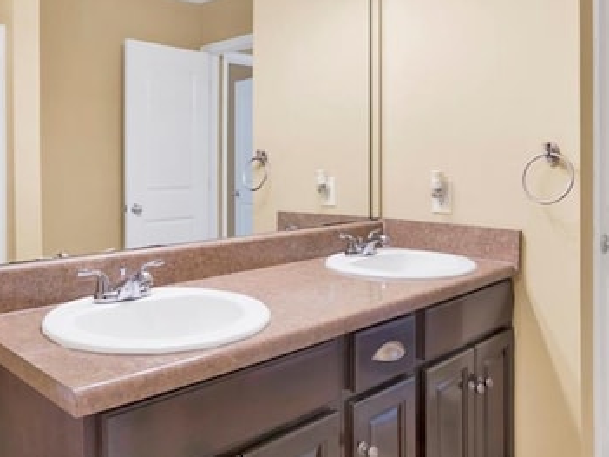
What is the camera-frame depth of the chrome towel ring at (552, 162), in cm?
176.9
